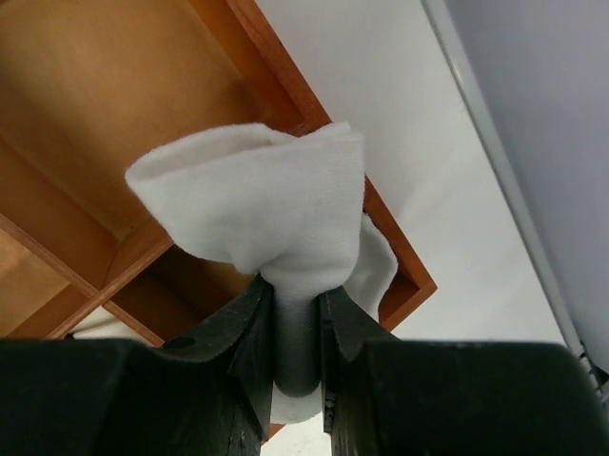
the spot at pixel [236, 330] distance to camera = 83 mm
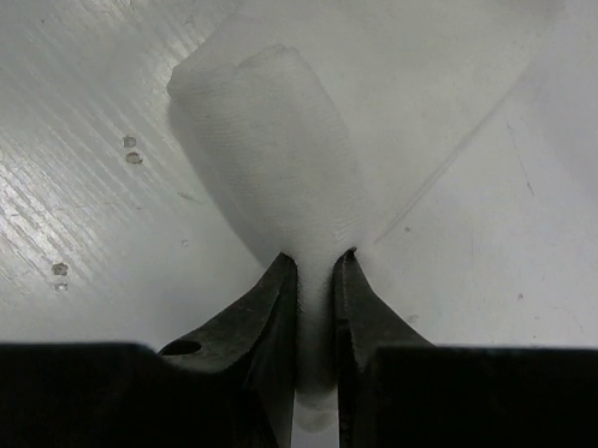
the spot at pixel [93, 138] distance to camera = 145 mm
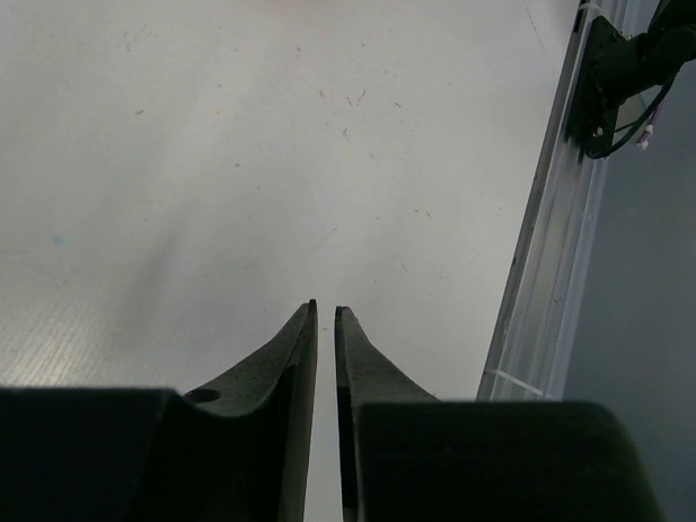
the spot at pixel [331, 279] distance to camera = 356 mm
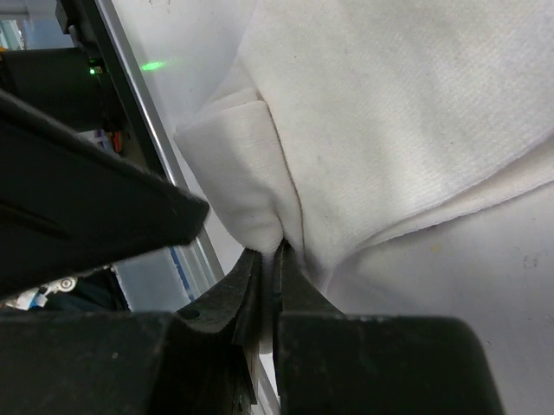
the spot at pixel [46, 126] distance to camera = 83 mm
